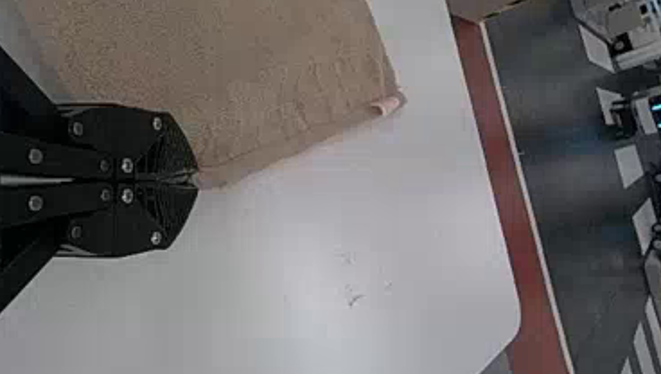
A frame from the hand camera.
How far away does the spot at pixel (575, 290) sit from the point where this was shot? about 3.24 m
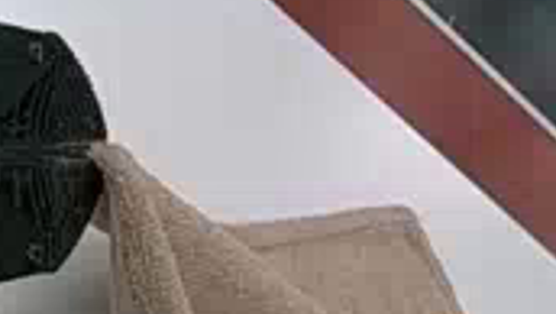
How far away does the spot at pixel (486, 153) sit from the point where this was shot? about 2.54 m
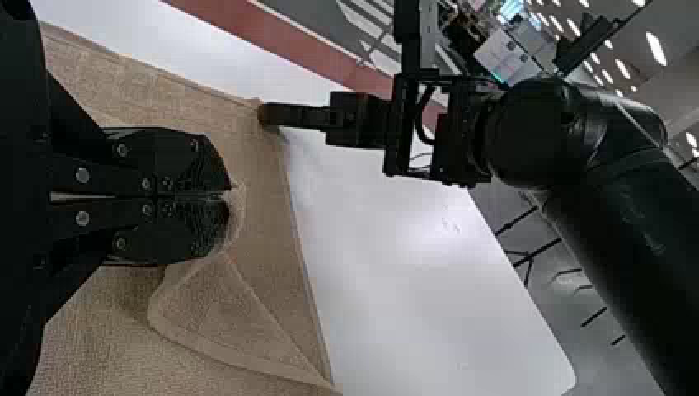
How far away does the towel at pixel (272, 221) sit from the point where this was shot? about 0.36 m
